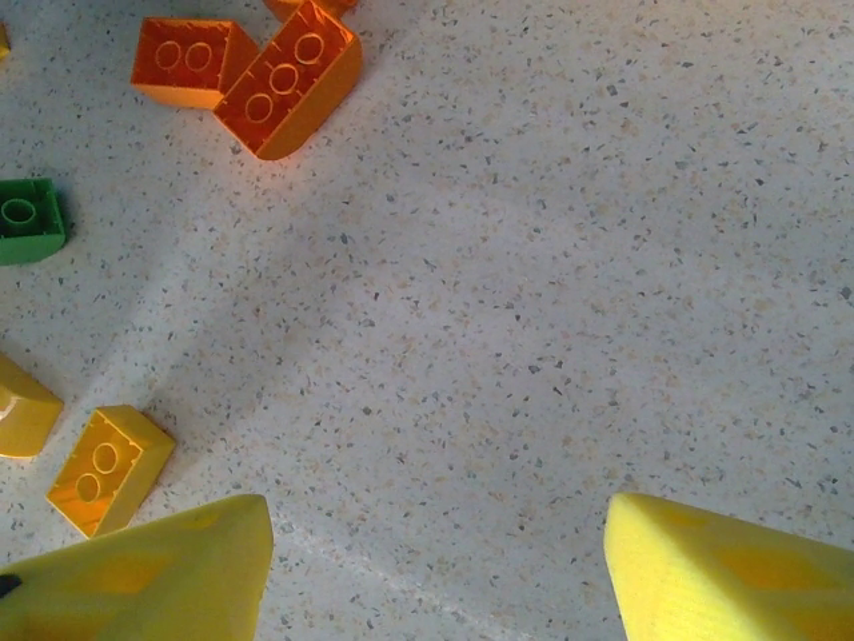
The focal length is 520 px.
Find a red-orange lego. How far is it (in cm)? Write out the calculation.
Location: (191, 60)
Edge pixels: (136, 56), (246, 67)
Span in pixels = sqrt((246 - 136)**2 + (67 - 56)**2) = 111 px
True span ~ 5.1 cm
Depth = focal length * true span / span in pixels = 520 * 5.1 / 111 = 23.9 cm
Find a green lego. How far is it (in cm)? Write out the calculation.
Location: (31, 219)
Edge pixels: (32, 179), (32, 261)
Span in pixels = 261 - 179 = 82 px
True span ~ 4.0 cm
Depth = focal length * true span / span in pixels = 520 * 4.0 / 82 = 25.4 cm
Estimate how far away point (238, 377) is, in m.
0.235
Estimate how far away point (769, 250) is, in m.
0.186
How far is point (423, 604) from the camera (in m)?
0.208
